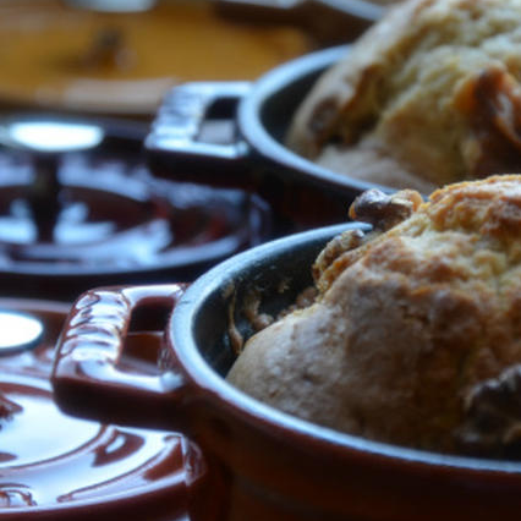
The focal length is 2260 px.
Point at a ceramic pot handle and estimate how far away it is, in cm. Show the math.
Position in the image: (103, 363)
Edge pixels: (104, 289), (125, 423)
Size in the image = √((125 - 104)² + (423 - 289)²) = 136 px
Real size ≈ 1.8 cm
Depth = focal length · real size / size in the image = 2260 · 1.8 / 136 = 29.9 cm
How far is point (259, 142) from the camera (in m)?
0.425
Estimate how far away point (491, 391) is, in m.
0.297
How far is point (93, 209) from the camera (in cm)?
52.5
